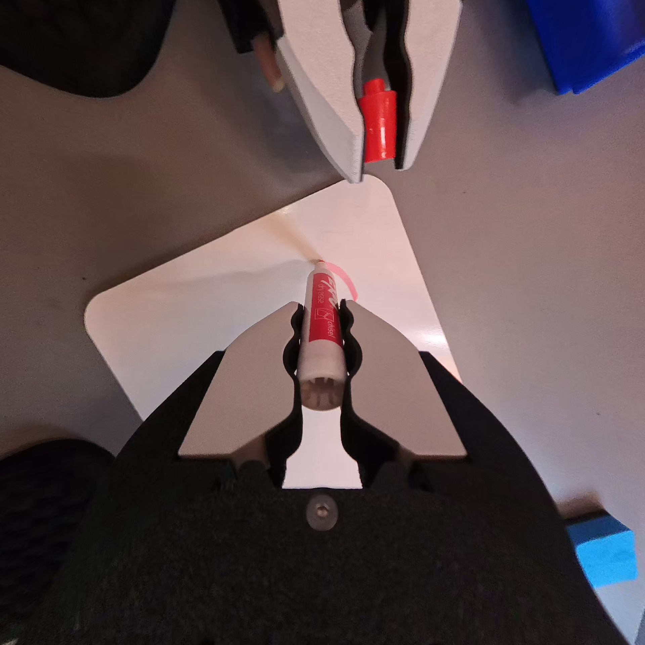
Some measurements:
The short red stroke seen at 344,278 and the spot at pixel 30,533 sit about 28.4 cm from each other.
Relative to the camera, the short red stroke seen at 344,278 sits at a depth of 19.3 cm.
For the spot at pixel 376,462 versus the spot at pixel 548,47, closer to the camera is the spot at pixel 376,462.
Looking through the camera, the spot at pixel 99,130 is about 17.2 cm away.
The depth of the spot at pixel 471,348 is 20.7 cm.
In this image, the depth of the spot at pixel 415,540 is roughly 4.6 cm.
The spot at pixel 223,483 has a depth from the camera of 6.0 cm.
